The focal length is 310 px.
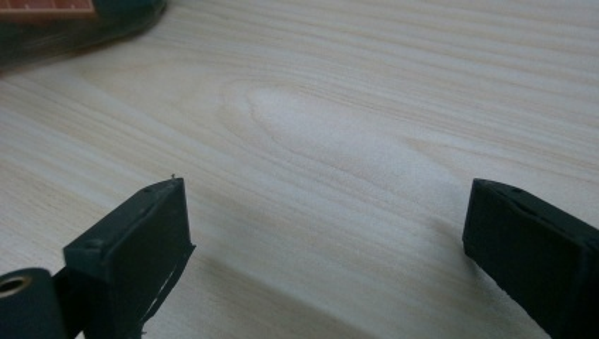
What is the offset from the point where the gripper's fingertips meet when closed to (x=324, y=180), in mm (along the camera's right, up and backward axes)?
(1, 2, -4)

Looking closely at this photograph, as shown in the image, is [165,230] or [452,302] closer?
[165,230]

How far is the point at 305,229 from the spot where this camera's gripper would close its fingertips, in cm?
1.7

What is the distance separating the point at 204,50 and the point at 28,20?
0.079 metres

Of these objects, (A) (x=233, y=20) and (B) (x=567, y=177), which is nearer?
(B) (x=567, y=177)

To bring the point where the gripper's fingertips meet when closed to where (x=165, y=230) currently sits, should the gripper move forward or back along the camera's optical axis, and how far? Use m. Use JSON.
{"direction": "back", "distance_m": 0.040}

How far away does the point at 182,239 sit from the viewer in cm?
8.0

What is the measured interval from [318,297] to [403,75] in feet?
0.324

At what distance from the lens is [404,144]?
12.0 centimetres

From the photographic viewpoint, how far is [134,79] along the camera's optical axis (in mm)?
147

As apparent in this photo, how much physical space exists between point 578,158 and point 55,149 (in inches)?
8.25

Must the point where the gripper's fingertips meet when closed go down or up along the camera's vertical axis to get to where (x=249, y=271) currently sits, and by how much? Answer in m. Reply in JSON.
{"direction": "down", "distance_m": 0.028}

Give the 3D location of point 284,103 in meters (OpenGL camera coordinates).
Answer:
(-0.006, 0.028, -0.133)

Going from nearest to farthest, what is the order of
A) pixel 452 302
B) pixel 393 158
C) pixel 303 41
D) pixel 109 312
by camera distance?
1. pixel 109 312
2. pixel 452 302
3. pixel 393 158
4. pixel 303 41

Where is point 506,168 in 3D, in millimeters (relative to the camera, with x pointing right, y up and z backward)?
(76, 0, -112)

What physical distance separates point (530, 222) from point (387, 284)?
47mm

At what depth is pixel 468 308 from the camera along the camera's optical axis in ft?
0.306

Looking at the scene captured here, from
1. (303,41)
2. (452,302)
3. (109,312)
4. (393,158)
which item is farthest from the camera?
(303,41)

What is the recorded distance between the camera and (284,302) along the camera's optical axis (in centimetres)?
9.8

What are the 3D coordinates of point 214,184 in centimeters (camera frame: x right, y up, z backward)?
(-3.3, -0.6, -11.9)

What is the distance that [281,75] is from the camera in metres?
0.141

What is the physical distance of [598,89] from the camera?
124 mm

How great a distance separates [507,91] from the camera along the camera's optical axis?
12.7 cm

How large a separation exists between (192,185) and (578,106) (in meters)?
0.156

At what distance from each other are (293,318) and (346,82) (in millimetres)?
97

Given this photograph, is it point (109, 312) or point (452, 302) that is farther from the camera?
point (452, 302)

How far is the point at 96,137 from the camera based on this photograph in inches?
5.26
